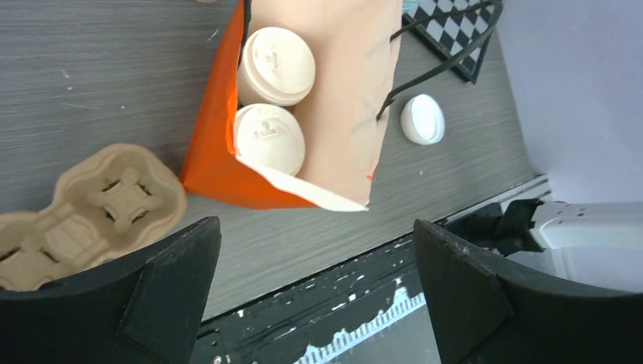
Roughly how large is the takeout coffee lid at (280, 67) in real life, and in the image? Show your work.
Real size: about 8.7 cm
Edge pixels: (261, 29), (297, 102)
Size in pixels = sqrt((297 - 261)^2 + (102 - 29)^2) = 81 px
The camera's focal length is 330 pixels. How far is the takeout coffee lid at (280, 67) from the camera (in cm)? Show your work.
Depth = focal length * real size / size in pixels = 330 * 8.7 / 81 = 35.4 cm
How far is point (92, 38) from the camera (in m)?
0.394
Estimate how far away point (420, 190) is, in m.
0.615
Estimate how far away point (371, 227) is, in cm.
55.7
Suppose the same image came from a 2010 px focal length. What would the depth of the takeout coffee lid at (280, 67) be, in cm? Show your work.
Depth = focal length * real size / size in pixels = 2010 * 8.7 / 81 = 215.9 cm
